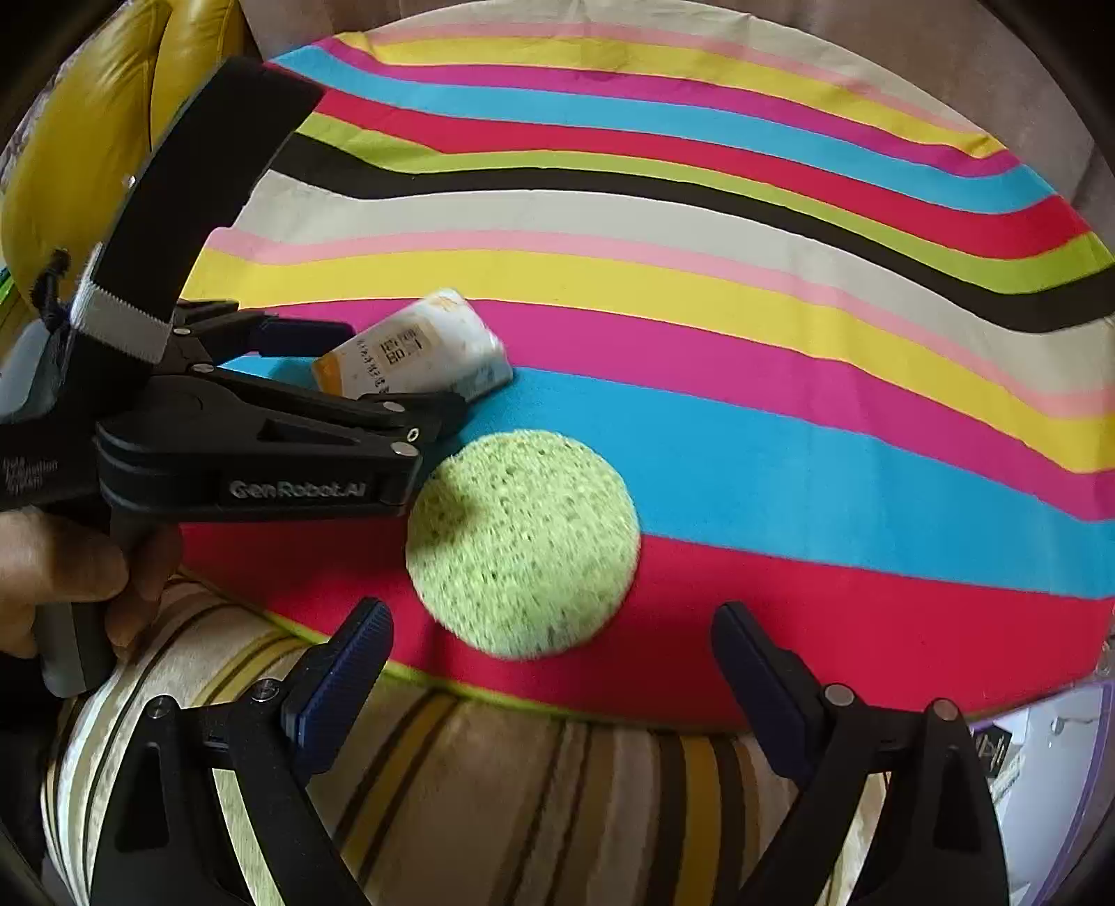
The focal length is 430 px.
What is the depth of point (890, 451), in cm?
15.2
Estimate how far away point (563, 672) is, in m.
0.13
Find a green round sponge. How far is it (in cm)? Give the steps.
Location: (524, 527)
Edges: (455, 634), (592, 450)
Size in pixels = √((592 - 455)² + (634 - 450)²) = 229 px
True size ≈ 7.3 cm
Depth = focal length × true size / size in pixels = 430 × 7.3 / 229 = 13.7 cm
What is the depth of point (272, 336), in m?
0.14
